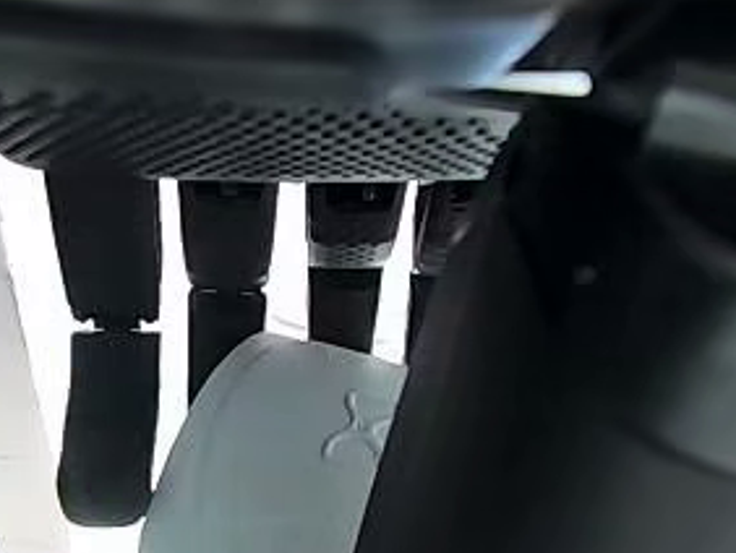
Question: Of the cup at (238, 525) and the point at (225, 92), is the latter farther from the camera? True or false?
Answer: false

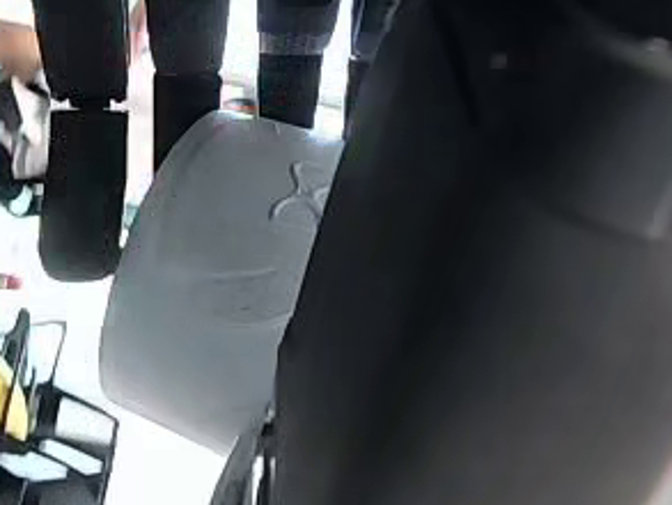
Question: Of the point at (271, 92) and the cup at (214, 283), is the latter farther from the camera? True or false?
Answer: false

